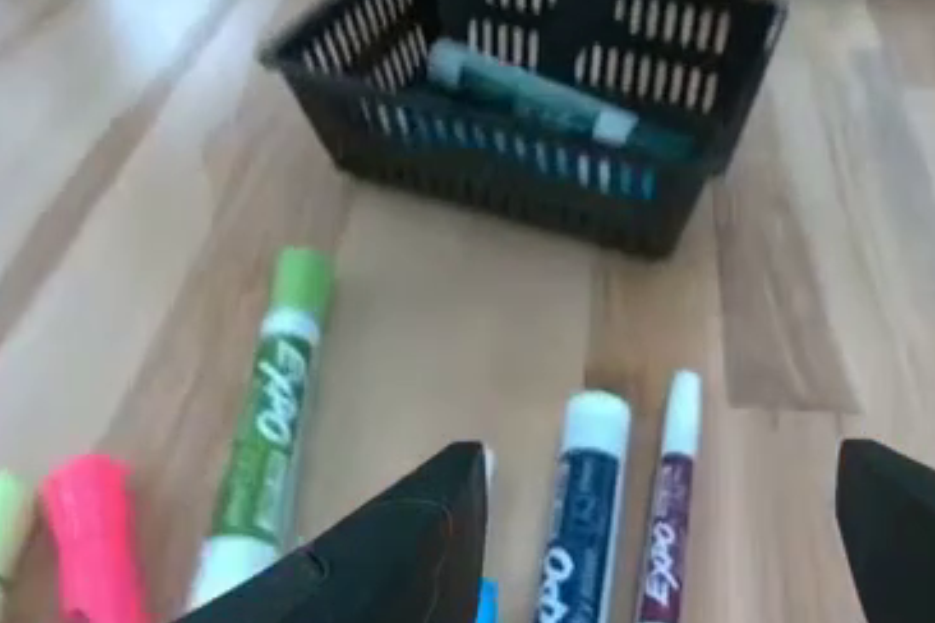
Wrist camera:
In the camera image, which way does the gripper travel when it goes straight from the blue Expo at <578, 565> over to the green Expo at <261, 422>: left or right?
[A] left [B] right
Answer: A
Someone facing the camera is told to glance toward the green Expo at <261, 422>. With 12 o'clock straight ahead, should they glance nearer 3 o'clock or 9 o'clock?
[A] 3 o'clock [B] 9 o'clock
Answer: A
